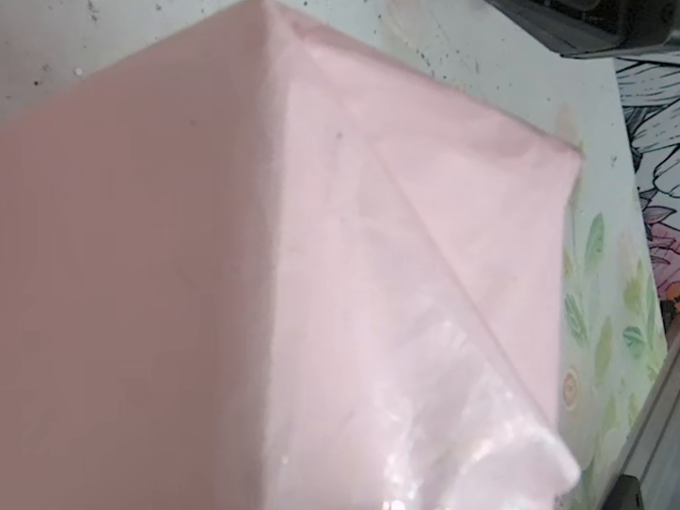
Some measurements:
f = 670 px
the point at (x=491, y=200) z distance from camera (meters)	0.115
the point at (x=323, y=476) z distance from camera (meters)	0.088
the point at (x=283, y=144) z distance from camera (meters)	0.087
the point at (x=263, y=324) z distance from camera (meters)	0.085
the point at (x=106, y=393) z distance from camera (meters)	0.100
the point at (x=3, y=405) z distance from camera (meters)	0.124
